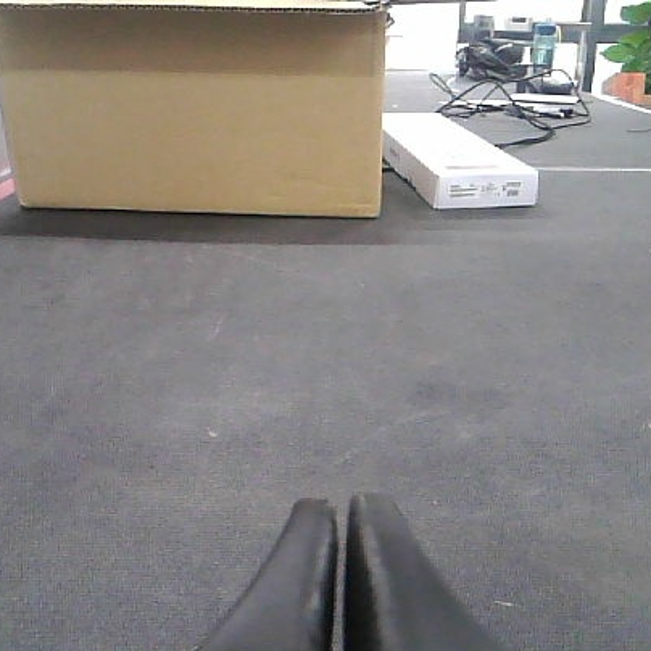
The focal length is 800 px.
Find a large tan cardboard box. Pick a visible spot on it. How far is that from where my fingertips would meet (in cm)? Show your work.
Where the fingertips would meet: pixel (347, 550), depth ~ 12.0 cm
Large tan cardboard box: pixel (189, 110), depth ~ 82.6 cm
Forward = object depth - fingertip depth = 82.6 - 12.0 = 70.6 cm
Right of the fingertips ~ -16.2 cm
Down from the fingertips ~ -27.9 cm
Straight-line distance = sqrt(forward**2 + right**2 + down**2) = sqrt(70.6**2 + (-16.2)**2 + (-27.9)**2) = 77.6 cm
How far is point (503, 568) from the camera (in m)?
0.358
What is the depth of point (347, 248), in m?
0.788
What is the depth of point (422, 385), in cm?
52.1
